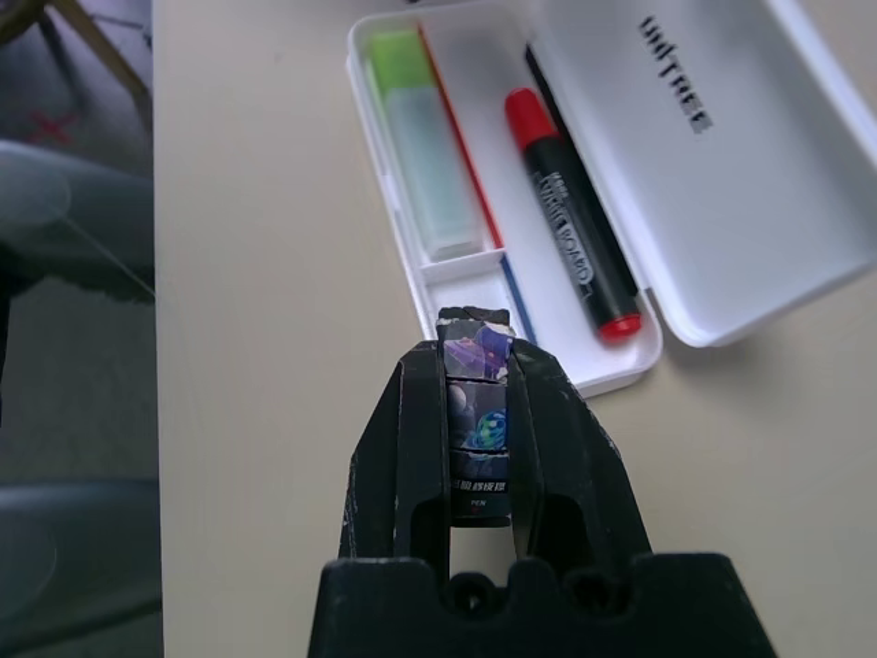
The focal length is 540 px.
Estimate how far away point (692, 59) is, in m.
0.187
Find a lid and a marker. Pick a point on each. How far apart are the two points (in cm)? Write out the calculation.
Lid: pixel (722, 133), depth ~ 17.9 cm
Marker: pixel (613, 311), depth ~ 20.8 cm
Offset in the image plane ~ 6.5 cm
Depth offset = 20.8 - 17.9 = 2.9 cm
Distance = sqrt(offset in the image plane**2 + depth offset**2) = sqrt(6.5**2 + 2.9**2) = 7.1 cm
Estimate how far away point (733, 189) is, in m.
0.179
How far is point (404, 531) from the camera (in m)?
0.075
